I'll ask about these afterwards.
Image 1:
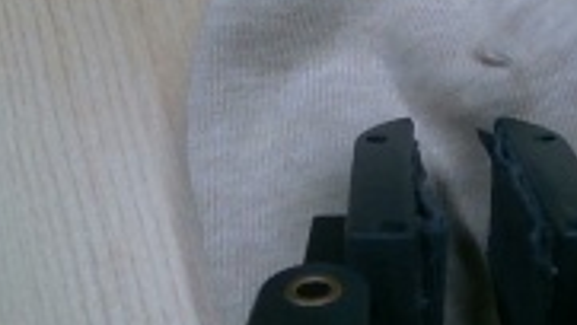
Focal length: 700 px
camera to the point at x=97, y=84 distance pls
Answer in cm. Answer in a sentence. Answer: Seen from the camera, the point at x=97, y=84 lies at a depth of 14 centimetres.
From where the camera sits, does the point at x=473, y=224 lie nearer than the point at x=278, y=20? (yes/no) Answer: Yes
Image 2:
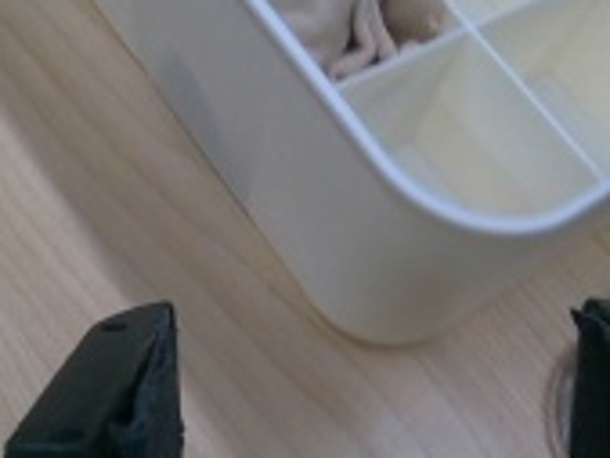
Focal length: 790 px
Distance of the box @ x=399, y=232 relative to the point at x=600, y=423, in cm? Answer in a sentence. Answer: The real-world distance between the point at x=600, y=423 and the box @ x=399, y=232 is approximately 7 centimetres.
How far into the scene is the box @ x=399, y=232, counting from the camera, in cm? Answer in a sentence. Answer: The box @ x=399, y=232 has a depth from the camera of 15 centimetres.
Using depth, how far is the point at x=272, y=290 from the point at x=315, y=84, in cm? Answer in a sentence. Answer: The actual distance between the point at x=272, y=290 and the point at x=315, y=84 is close to 8 centimetres.
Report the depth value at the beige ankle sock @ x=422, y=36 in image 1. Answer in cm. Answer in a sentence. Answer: The z-distance from the camera to the beige ankle sock @ x=422, y=36 in image 1 is 11 centimetres.
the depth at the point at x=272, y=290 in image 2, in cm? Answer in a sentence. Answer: Along the camera's viewing axis, the point at x=272, y=290 in image 2 is 21 centimetres out.
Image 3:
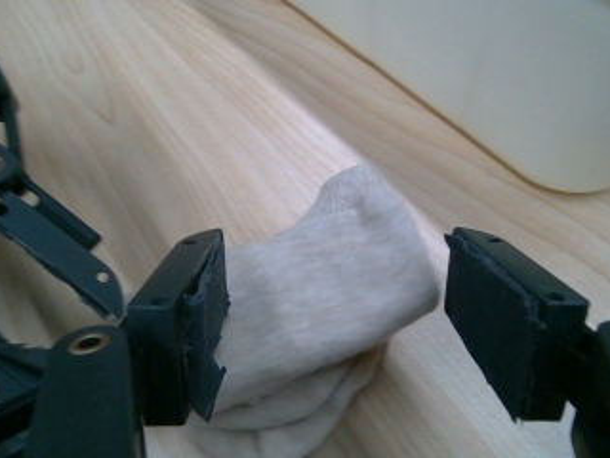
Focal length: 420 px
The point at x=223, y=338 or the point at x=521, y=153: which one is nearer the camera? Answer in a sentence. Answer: Of the point at x=223, y=338 and the point at x=521, y=153, the camera is closer to the point at x=223, y=338.
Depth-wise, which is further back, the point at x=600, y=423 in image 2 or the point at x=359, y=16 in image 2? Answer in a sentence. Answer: Comparing the point at x=600, y=423 in image 2 with the point at x=359, y=16 in image 2, the object at greater depth is the point at x=359, y=16 in image 2.
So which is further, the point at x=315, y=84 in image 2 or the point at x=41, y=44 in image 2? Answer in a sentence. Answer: Checking the point at x=315, y=84 in image 2 against the point at x=41, y=44 in image 2, the farther from the camera turns out to be the point at x=41, y=44 in image 2.
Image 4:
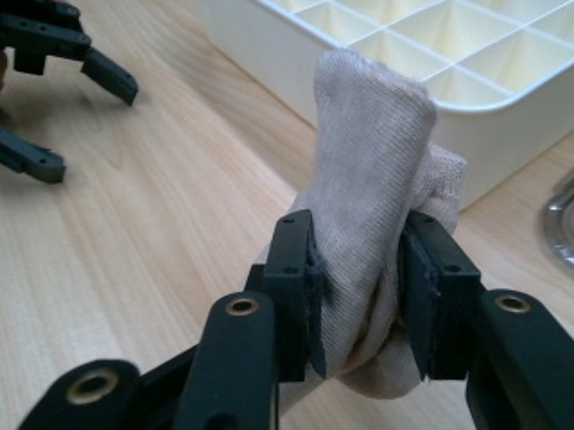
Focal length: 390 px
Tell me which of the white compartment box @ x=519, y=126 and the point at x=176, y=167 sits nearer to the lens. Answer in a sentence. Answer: In this photo, of the white compartment box @ x=519, y=126 and the point at x=176, y=167, the one closer to the camera is the white compartment box @ x=519, y=126.
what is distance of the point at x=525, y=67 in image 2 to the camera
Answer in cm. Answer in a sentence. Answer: The estimated depth of the point at x=525, y=67 in image 2 from the camera is 25 centimetres.
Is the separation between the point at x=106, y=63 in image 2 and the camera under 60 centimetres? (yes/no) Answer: Yes
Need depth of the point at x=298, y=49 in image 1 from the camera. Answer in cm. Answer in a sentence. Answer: The distance from the camera to the point at x=298, y=49 in image 1 is 12 centimetres.
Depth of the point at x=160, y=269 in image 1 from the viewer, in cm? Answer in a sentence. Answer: In camera coordinates, the point at x=160, y=269 in image 1 has a depth of 12 centimetres.
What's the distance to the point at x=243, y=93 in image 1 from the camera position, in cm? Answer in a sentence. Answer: From the lens, the point at x=243, y=93 in image 1 is about 11 centimetres away.
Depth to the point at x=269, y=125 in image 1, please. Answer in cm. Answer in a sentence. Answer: The camera depth at the point at x=269, y=125 in image 1 is 11 centimetres.
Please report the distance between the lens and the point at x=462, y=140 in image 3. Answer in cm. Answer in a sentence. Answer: From where the picture was taken, the point at x=462, y=140 in image 3 is about 18 centimetres away.
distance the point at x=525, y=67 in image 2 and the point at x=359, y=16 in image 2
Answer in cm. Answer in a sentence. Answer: Between the point at x=525, y=67 in image 2 and the point at x=359, y=16 in image 2, the distance is 7 centimetres.
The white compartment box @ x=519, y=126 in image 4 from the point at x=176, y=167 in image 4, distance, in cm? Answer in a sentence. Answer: The distance of the white compartment box @ x=519, y=126 in image 4 from the point at x=176, y=167 in image 4 is about 20 centimetres.
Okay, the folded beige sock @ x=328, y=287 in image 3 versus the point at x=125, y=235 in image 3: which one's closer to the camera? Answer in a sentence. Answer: The folded beige sock @ x=328, y=287 in image 3 and the point at x=125, y=235 in image 3 differ in depth, and the closer of them is the folded beige sock @ x=328, y=287 in image 3.
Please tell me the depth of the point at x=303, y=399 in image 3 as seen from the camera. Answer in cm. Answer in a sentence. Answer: The picture puts the point at x=303, y=399 in image 3 at a depth of 11 centimetres.
